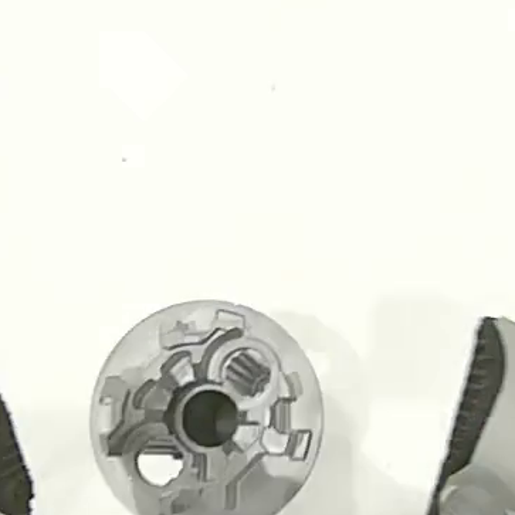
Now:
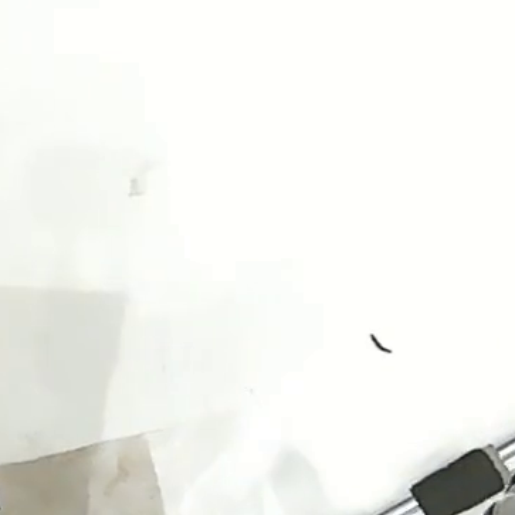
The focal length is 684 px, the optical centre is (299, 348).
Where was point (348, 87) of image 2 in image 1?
[15, 188]
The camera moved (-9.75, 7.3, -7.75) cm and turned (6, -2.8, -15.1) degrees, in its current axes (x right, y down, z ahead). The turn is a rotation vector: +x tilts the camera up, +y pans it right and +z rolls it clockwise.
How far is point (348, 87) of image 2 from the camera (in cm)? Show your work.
Same point in image 1: (15, 188)
Lens distortion: small
With the camera's turn undone = (15, 188) rotated by (-6, 2.8, 15.1) degrees = (99, 202)
Disparity in x = 99 − 348 = -249 px
Pixels from centre = 99 − 299 = -200 px
Depth = (focal length × move right − pixels from centre × move ahead) ÷ disparity = (684 × (-9.75) − (-200) × (-7.75)) ÷ (-249) = (-6669 − 1550) ÷ (-249) = -8219 ÷ (-249) = 33.0 cm
